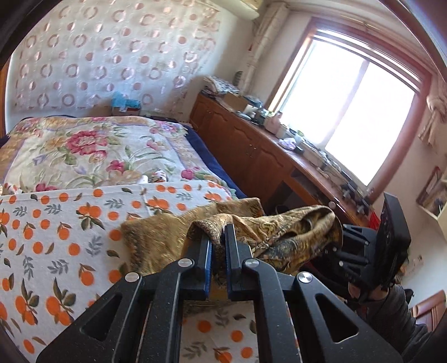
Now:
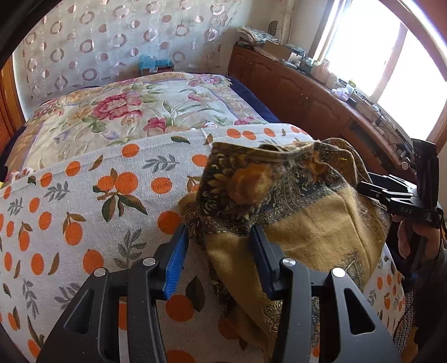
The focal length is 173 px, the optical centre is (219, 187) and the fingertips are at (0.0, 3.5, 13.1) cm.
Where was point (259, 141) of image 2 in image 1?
[177, 194]
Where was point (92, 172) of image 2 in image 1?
[76, 202]
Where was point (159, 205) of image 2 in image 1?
[111, 226]
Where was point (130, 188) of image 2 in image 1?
[97, 214]
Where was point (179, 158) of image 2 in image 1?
[124, 202]
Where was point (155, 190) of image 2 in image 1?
[109, 217]
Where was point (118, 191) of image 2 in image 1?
[90, 215]
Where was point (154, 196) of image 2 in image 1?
[109, 220]
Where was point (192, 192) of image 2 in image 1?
[128, 221]
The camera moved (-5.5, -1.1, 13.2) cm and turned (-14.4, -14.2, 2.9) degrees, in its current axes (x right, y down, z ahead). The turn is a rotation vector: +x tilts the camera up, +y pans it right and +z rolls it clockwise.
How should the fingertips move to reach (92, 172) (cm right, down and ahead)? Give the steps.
In image 1: (76, 202)
Lens distortion: too large to triangulate
Depth by eye: about 14.0 cm
Right of the camera: about -12.8 cm
Down from the camera: about -1.5 cm
Offset = (right, down, depth) - fingertips = (-12.8, -1.5, 14.0) - (0.0, 3.5, 13.1) = (-12.8, -5.0, 0.9) cm
Would the fingertips close on that exact spot? no
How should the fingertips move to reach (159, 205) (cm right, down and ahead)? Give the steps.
In image 1: (111, 226)
Lens distortion: too large to triangulate
Depth by eye: about 13.9 cm
Right of the camera: about -5.0 cm
Down from the camera: about 1.5 cm
Offset = (right, down, depth) - fingertips = (-5.0, 1.5, 13.9) - (0.0, 3.5, 13.1) = (-5.0, -2.0, 0.8) cm
Would the fingertips close on that exact spot? maybe
